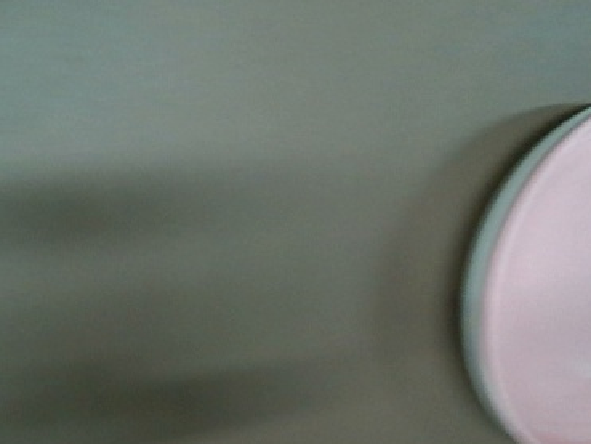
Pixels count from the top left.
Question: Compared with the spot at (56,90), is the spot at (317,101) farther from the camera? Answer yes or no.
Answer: Yes

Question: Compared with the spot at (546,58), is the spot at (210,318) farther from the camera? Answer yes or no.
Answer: No

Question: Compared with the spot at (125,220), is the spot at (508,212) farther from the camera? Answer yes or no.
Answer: Yes

